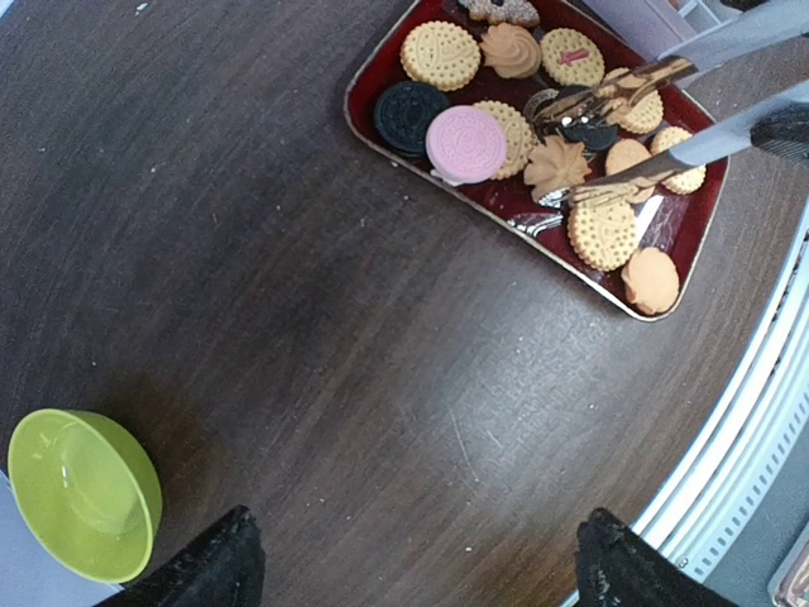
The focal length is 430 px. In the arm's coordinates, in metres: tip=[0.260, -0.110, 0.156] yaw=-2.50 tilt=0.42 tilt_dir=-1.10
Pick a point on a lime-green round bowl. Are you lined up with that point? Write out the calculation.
Lime-green round bowl: at (85, 486)
Where the gripper would land: (400, 404)
Gap right in the picture ≈ -0.216 m
Gap up in the picture ≈ -0.063 m
Picture right, in the arm's axes = (cos(yaw), sin(yaw)) = (cos(-2.50), sin(-2.50)) = (-0.801, -0.598)
Picture up, in the arm's axes = (-sin(yaw), cos(yaw)) = (0.598, -0.801)
Move = gap right * picture right + gap up * picture up = -0.216 * (-0.801, -0.598) + (-0.063) * (0.598, -0.801) = (0.135, 0.180) m
Target = tip + move = (0.260, -0.110) + (0.135, 0.180) = (0.395, 0.070) m
Length of the move = sqrt(0.135^2 + 0.180^2) = 0.225 m
Lined up (within 0.02 m)? 0.225 >= 0.02, so no
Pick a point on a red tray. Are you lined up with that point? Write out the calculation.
Red tray: at (678, 230)
Where the gripper would land: (400, 404)
Gap right in the picture ≈ 0.188 m
Gap up in the picture ≈ 0.110 m
Picture right, in the arm's axes = (cos(yaw), sin(yaw)) = (cos(-2.50), sin(-2.50)) = (-0.801, -0.598)
Picture up, in the arm's axes = (-sin(yaw), cos(yaw)) = (0.598, -0.801)
Move = gap right * picture right + gap up * picture up = 0.188 * (-0.801, -0.598) + 0.110 * (0.598, -0.801) = (-0.085, -0.201) m
Target = tip + move = (0.260, -0.110) + (-0.085, -0.201) = (0.175, -0.311) m
Length of the move = sqrt((-0.085)^2 + (-0.201)^2) = 0.218 m
Lined up (within 0.02 m)? 0.218 >= 0.02, so no
